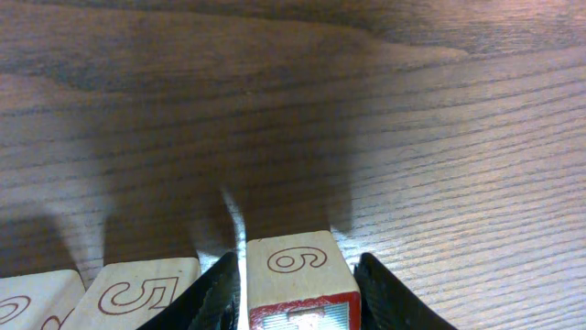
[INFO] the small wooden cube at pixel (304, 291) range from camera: 3 inches
